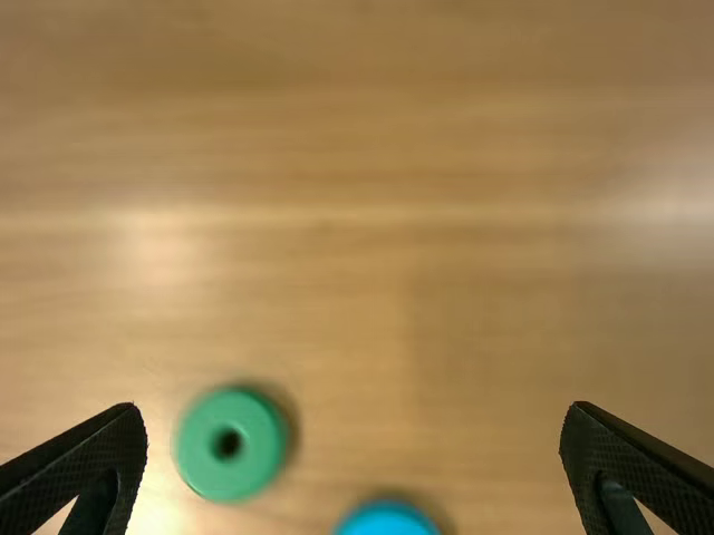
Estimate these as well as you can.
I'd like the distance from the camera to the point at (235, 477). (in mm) 217
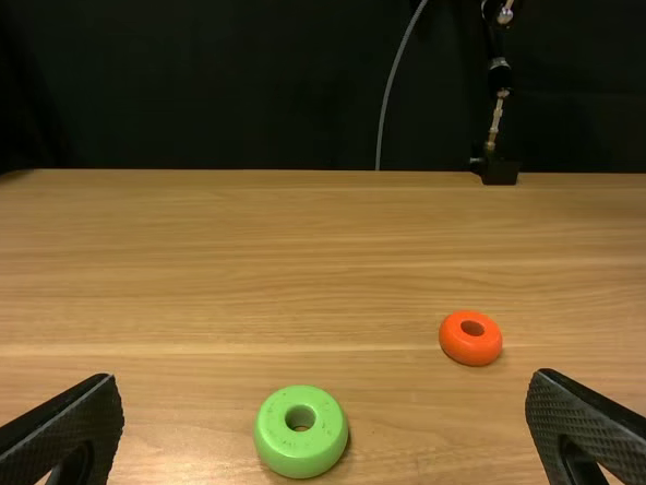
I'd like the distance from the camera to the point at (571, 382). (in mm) 75
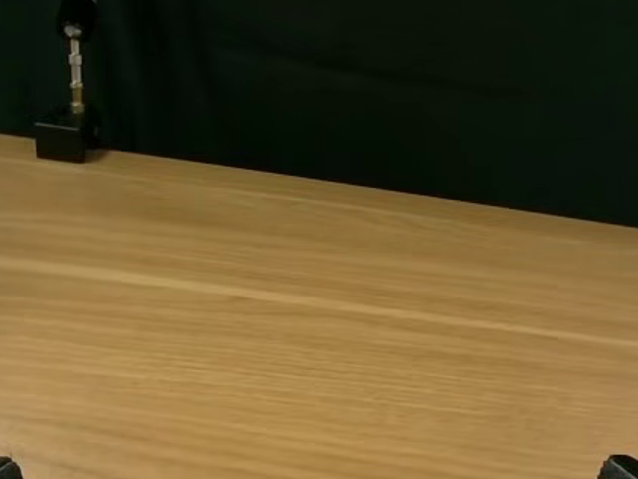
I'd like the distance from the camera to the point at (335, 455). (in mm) 296
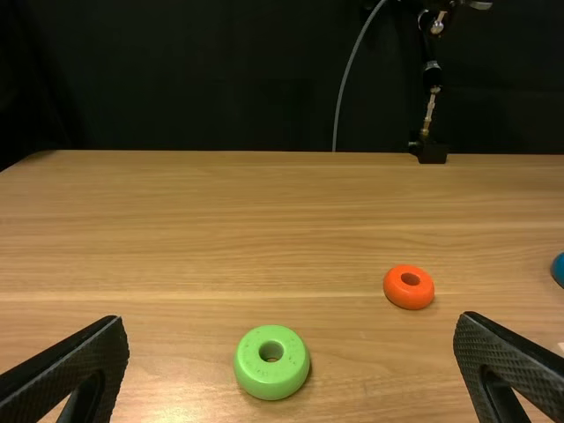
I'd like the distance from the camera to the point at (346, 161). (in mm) 578
